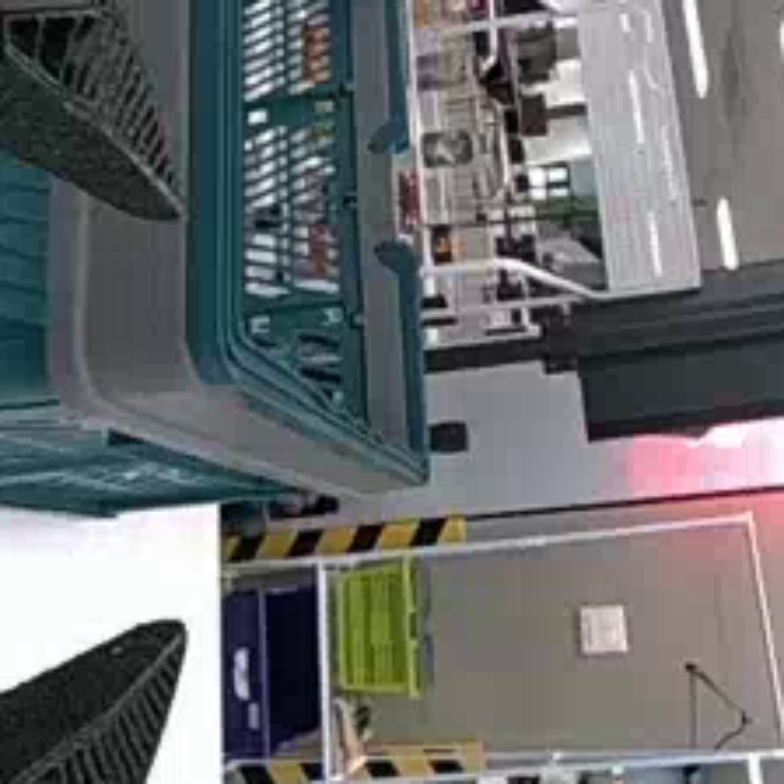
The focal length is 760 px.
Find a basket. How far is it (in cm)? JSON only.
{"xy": [379, 586], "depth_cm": 193.5}
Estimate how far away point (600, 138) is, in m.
1.697
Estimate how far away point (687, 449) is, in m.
2.254
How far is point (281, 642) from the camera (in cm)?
202.2
